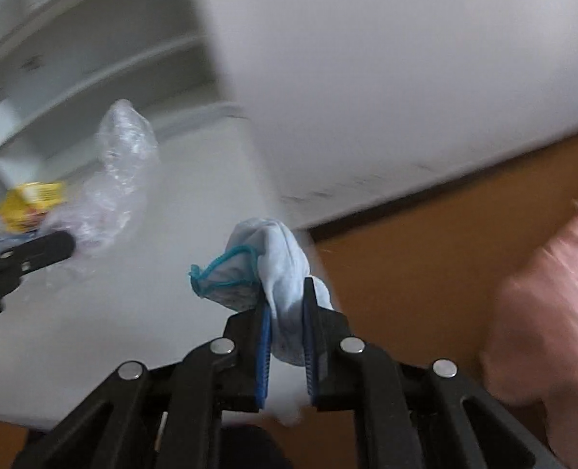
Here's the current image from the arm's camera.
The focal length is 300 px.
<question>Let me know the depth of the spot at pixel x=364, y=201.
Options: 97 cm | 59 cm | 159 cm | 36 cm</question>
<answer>97 cm</answer>
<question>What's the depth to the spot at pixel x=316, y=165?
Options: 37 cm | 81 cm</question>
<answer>81 cm</answer>
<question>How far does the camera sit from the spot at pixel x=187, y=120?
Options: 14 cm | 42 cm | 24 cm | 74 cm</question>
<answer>42 cm</answer>
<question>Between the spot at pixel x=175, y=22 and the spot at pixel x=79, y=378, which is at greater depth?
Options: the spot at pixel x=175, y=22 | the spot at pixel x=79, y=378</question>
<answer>the spot at pixel x=175, y=22</answer>
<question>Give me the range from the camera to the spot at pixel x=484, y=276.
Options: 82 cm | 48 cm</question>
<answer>82 cm</answer>
